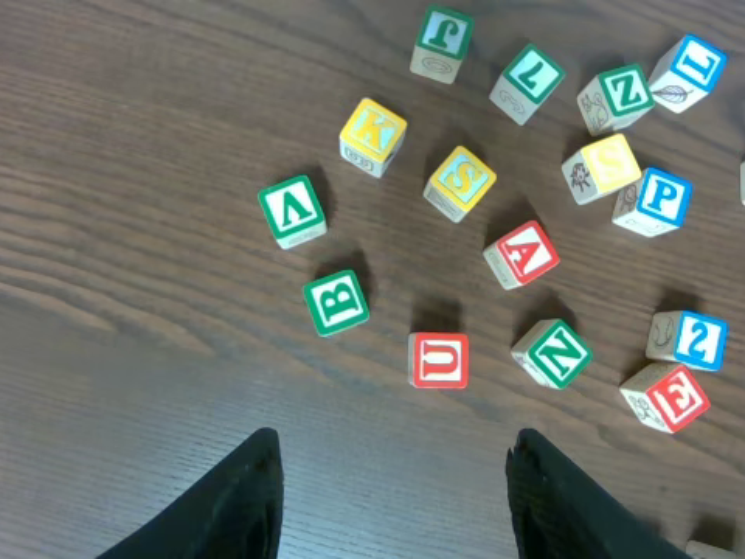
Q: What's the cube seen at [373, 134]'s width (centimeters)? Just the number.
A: 3.3
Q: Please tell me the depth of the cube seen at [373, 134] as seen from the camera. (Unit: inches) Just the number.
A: 11.5
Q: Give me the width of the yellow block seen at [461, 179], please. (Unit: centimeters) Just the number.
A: 3.0
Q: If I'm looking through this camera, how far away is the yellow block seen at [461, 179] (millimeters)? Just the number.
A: 294
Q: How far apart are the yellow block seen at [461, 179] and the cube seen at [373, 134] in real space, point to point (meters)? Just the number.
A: 0.058
